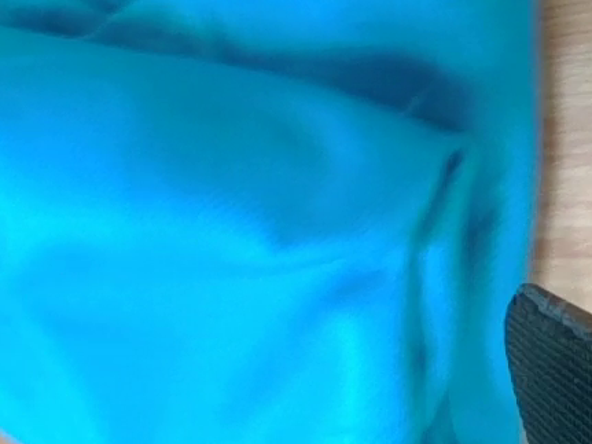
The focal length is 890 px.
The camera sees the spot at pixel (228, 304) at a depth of 215 millimeters.
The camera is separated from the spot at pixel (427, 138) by 182 millimeters.
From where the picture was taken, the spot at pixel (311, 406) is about 217 millimeters away.
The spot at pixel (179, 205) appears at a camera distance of 194 millimeters.
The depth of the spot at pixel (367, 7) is 184 millimeters.
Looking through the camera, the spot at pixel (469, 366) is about 215 millimeters away.
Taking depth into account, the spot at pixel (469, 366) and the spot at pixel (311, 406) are 39 millimeters apart.
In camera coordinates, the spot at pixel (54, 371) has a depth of 261 millimeters.
